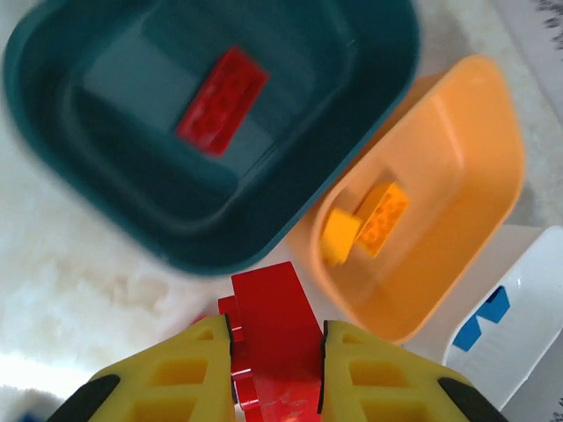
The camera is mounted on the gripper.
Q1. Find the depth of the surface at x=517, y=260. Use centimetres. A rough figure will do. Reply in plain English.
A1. Estimated at 36 centimetres.

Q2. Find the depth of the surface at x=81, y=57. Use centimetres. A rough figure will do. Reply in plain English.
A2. Estimated at 20 centimetres.

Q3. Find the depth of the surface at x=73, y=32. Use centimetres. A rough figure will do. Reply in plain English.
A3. Estimated at 17 centimetres.

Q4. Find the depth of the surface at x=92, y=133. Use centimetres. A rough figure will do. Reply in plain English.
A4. Estimated at 21 centimetres.

